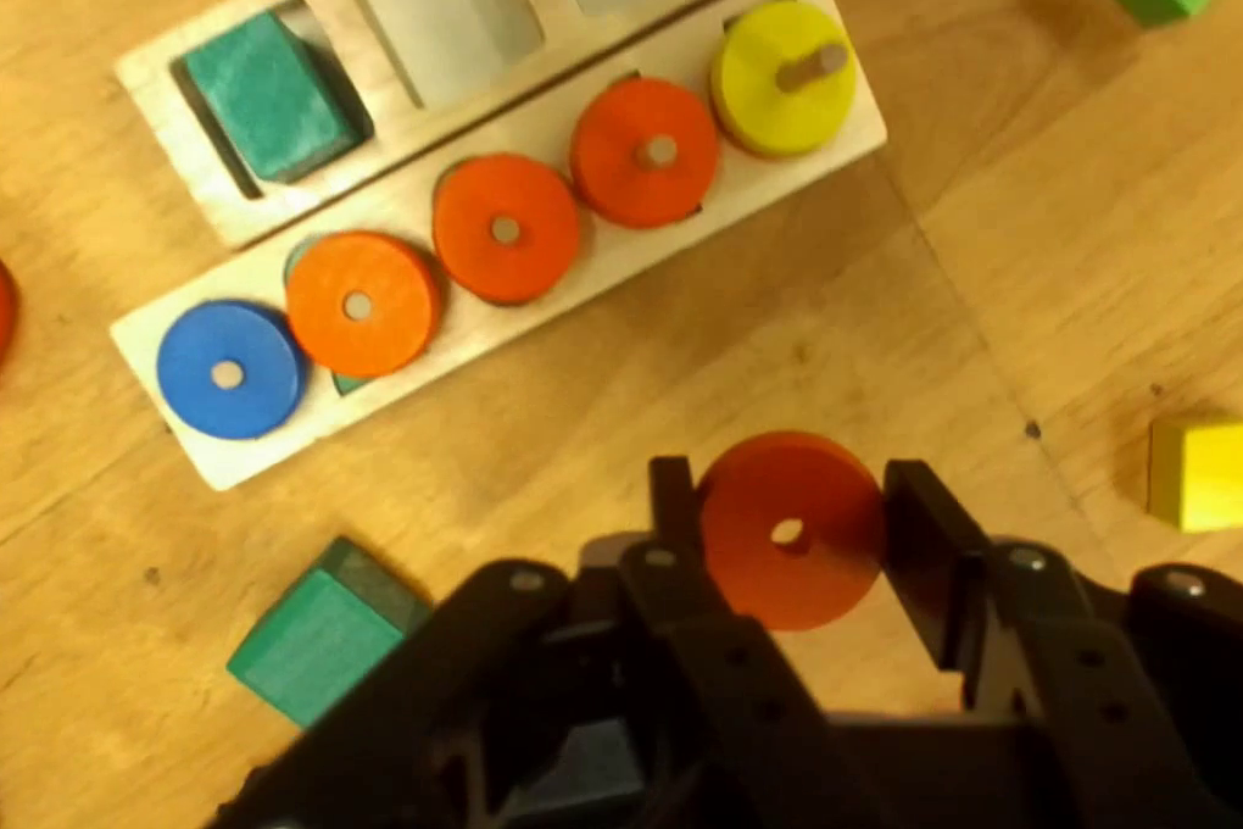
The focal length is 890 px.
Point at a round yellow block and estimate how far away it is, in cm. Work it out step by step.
Pixel: (761, 96)
Endpoints: (718, 50), (851, 108)
Size in pixels = sqrt((851 - 718)^2 + (108 - 50)^2) = 145 px
True size: about 3.7 cm
Depth = focal length * true size / size in pixels = 890 * 3.7 / 145 = 22.7 cm
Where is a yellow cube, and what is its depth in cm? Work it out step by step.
Pixel: (1221, 473)
Endpoints: (1207, 415), (1207, 533)
Size in pixels = 533 - 415 = 118 px
True size: about 3.6 cm
Depth = focal length * true size / size in pixels = 890 * 3.6 / 118 = 27.2 cm
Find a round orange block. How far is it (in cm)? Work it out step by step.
Pixel: (742, 566)
Endpoints: (784, 432), (802, 630)
Size in pixels = sqrt((802 - 784)^2 + (630 - 432)^2) = 199 px
True size: about 3.6 cm
Depth = focal length * true size / size in pixels = 890 * 3.6 / 199 = 16.1 cm
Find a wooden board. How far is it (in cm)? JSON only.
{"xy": [237, 452], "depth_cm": 24.4}
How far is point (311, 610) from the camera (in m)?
0.238
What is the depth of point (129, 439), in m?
0.253
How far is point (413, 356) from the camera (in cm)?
22.5
